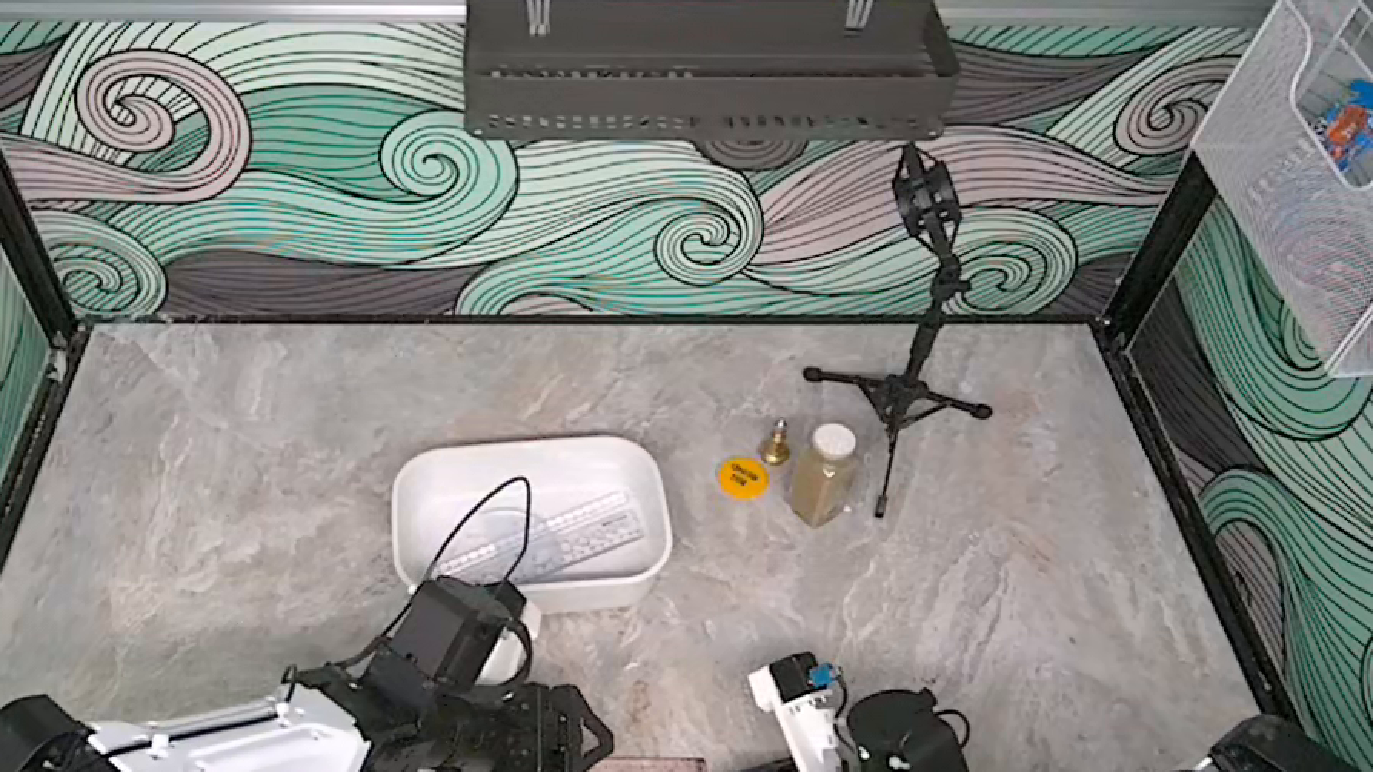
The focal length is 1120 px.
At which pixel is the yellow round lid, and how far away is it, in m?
(738, 477), 1.099 m
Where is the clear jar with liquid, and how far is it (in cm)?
(823, 480), 100.7 cm
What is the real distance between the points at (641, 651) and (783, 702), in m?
0.18
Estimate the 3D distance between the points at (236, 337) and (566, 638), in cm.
52.1
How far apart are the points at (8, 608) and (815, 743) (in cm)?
71.1
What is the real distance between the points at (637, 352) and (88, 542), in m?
0.58
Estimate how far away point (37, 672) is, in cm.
97.2
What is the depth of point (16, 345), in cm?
119.1
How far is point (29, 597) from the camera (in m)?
1.01
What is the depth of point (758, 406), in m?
1.17
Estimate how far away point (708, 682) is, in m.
0.96
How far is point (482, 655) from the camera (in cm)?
73.4
